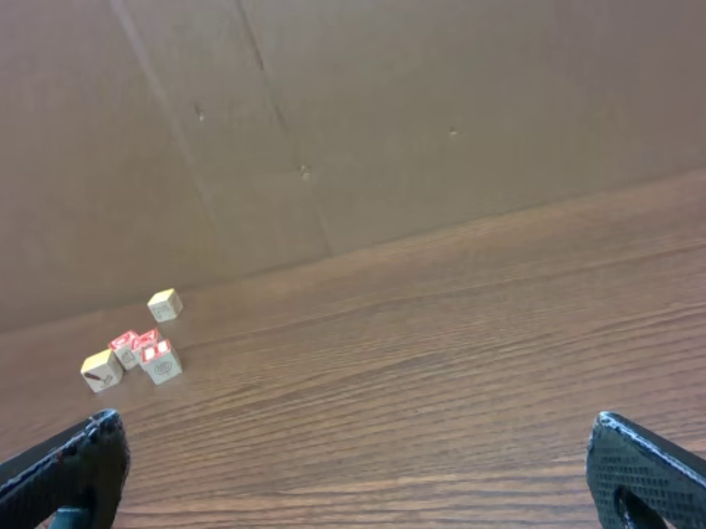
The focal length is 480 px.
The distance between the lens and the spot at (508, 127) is 55.0cm.
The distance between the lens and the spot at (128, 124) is 61.1cm.
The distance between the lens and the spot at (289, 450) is 35.7cm.
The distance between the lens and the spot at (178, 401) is 45.9cm.
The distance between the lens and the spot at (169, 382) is 49.7cm.
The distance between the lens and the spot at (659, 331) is 34.3cm.
